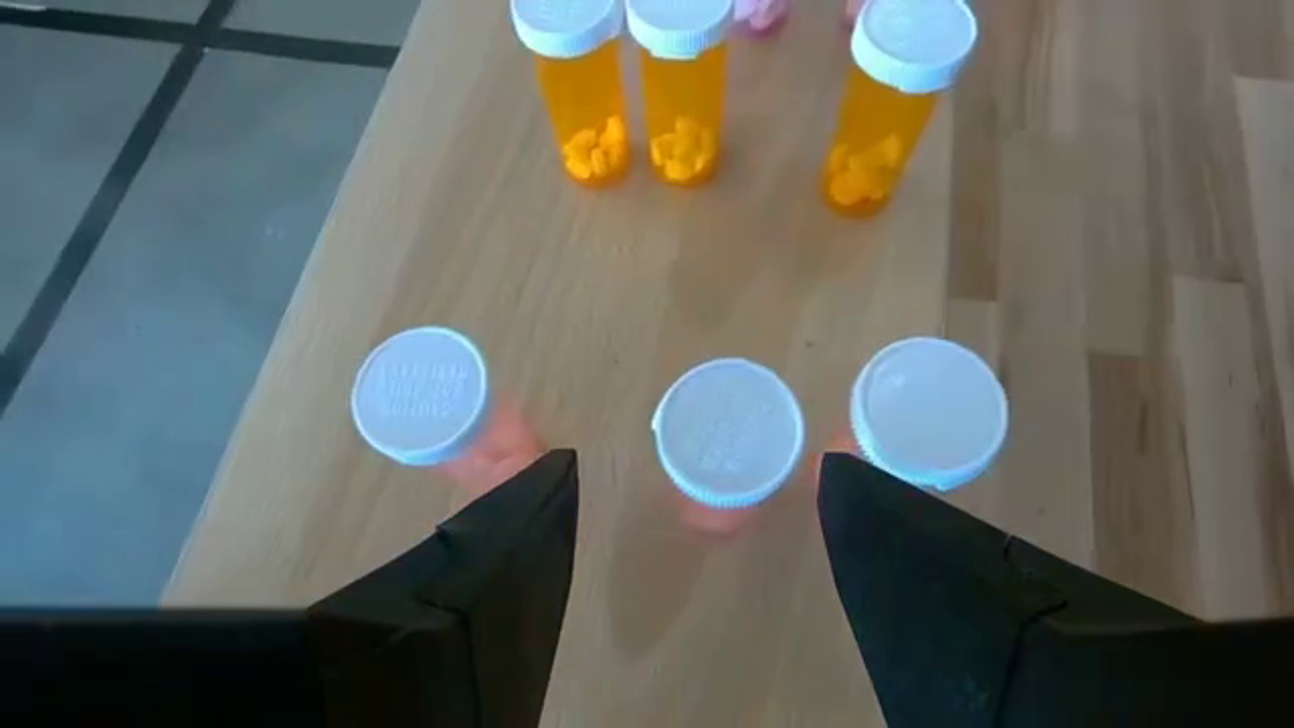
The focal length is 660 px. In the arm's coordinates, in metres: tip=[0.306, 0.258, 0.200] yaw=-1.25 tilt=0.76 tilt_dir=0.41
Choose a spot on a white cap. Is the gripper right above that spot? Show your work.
White cap: at (419, 395)
Going straight down, the gripper lands at: (711, 487)
Gap right in the image ≈ -0.053 m
Gap up in the image ≈ 0.018 m
Image right, in the arm's axes = (cos(yaw), sin(yaw)) = (cos(-1.25), sin(-1.25)) = (0.315, -0.949)
Image up, in the arm's axes = (-sin(yaw), cos(yaw)) = (0.949, 0.315)
Move = gap right * image right + gap up * image up = -0.053 * (0.315, -0.949) + 0.018 * (0.949, 0.315) = (0.000, 0.056) m
Goal = tip + move = (0.306, 0.258) + (0.000, 0.056) = (0.306, 0.314) m
Distance to move = sqrt(0.000^2 + 0.056^2) = 0.056 m
Lined up (within 0.02 m)? 0.056 >= 0.02, so no
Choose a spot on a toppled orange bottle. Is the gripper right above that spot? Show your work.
Toppled orange bottle: at (914, 33)
Going straight down, the gripper lands at: (711, 487)
Gap right in the image ≈ 0.049 m
Gap up in the image ≈ 0.101 m
Image right, in the arm's axes = (cos(yaw), sin(yaw)) = (cos(-1.25), sin(-1.25)) = (0.315, -0.949)
Image up, in the arm's axes = (-sin(yaw), cos(yaw)) = (0.949, 0.315)
Move = gap right * image right + gap up * image up = 0.049 * (0.315, -0.949) + 0.101 * (0.949, 0.315) = (0.111, -0.015) m
Goal = tip + move = (0.306, 0.258) + (0.111, -0.015) = (0.417, 0.243) m
Distance to move = sqrt(0.111^2 + (-0.015)^2) = 0.112 m
Lined up (within 0.02 m)? 0.112 >= 0.02, so no
